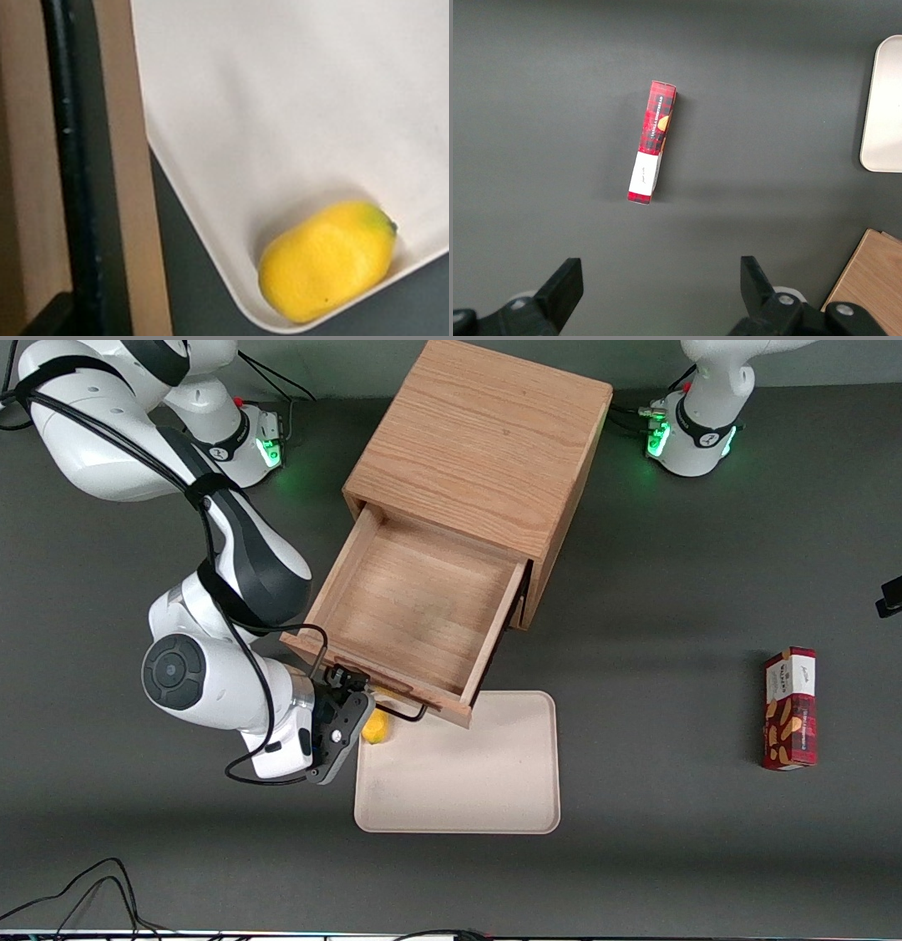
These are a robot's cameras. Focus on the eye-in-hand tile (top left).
The lemon @ x=324, y=262 less wide than 90 millimeters? Yes or no? -> Yes.
Give me a length estimate for the lemon @ x=324, y=262. -> 81 millimeters.
Say which is more distant from the camera: the handle @ x=83, y=164 or the lemon @ x=324, y=262. -> The lemon.
